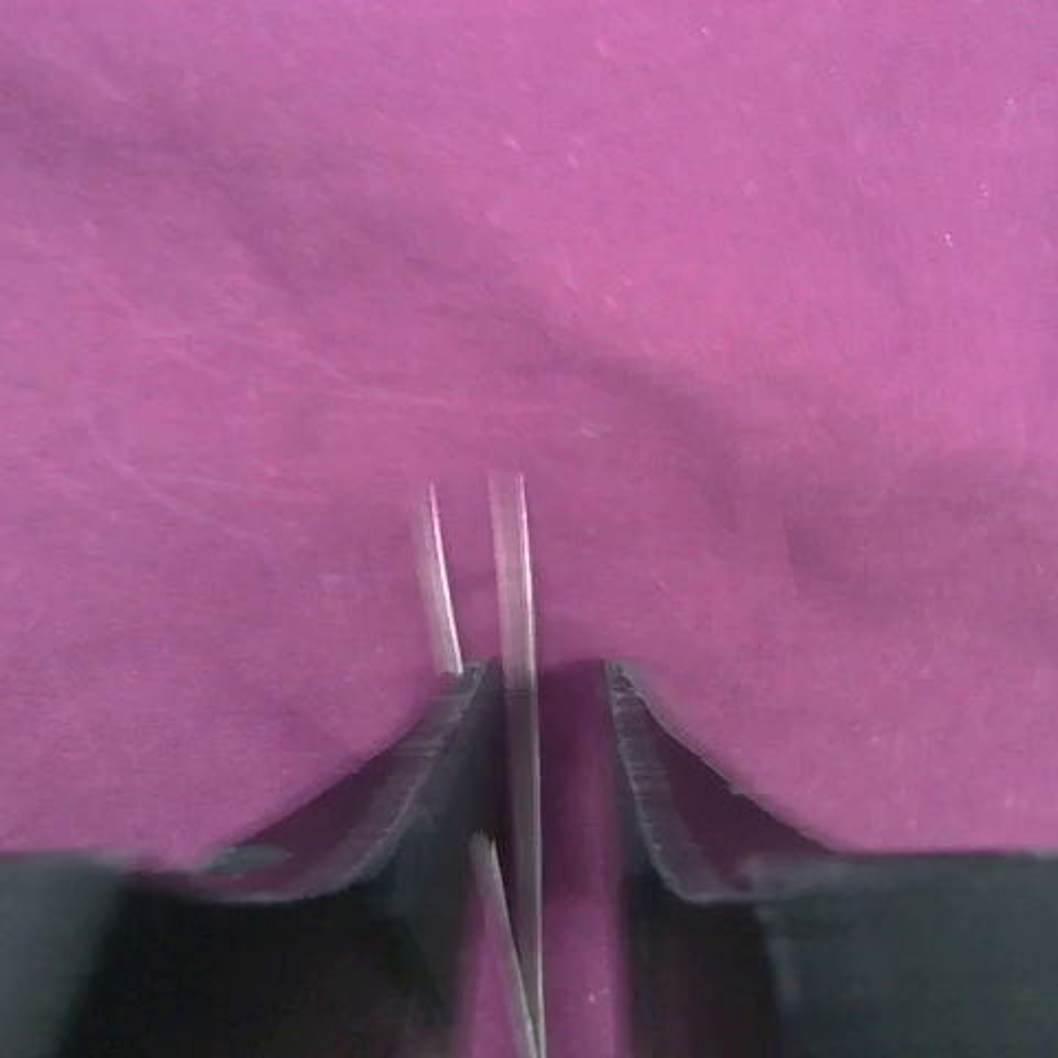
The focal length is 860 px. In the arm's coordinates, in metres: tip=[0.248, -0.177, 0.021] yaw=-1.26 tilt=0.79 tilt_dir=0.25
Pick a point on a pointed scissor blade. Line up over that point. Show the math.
Pointed scissor blade: pixel (505, 490)
Spot straight below the gripper: (547, 668)
Error right in the image ~ -0.007 m
Error up in the image ~ 0.033 m
Image right, in the arm's axes = (cos(yaw), sin(yaw)) = (cos(-1.26), sin(-1.26)) = (0.306, -0.952)
Image up, in the arm's axes = (-sin(yaw), cos(yaw)) = (0.952, 0.306)
Move = error right * image right + error up * image up = -0.007 * (0.306, -0.952) + 0.033 * (0.952, 0.306) = (0.029, 0.017) m
New position = tip + move = (0.248, -0.177) + (0.029, 0.017) = (0.277, -0.160) m
Length of the move = sqrt(0.029**2 + 0.017**2) = 0.034 m
Lined up before moving (within 0.02 m)? 0.034 >= 0.02, so no
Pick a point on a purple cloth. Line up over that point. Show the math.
Purple cloth: pixel (862, 320)
Spot straight below the gripper: (547, 668)
Error right in the image ~ 0.057 m
Error up in the image ~ 0.064 m
Image right, in the arm's axes = (cos(yaw), sin(yaw)) = (cos(-1.26), sin(-1.26)) = (0.306, -0.952)
Image up, in the arm's axes = (-sin(yaw), cos(yaw)) = (0.952, 0.306)
Move = error right * image right + error up * image up = 0.057 * (0.306, -0.952) + 0.064 * (0.952, 0.306) = (0.078, -0.035) m
New position = tip + move = (0.248, -0.177) + (0.078, -0.035) = (0.326, -0.212) m
Length of the move = sqrt(0.078**2 + (-0.035)**2) = 0.085 m
Lined up before moving (within 0.02 m)? 0.085 >= 0.02, so no
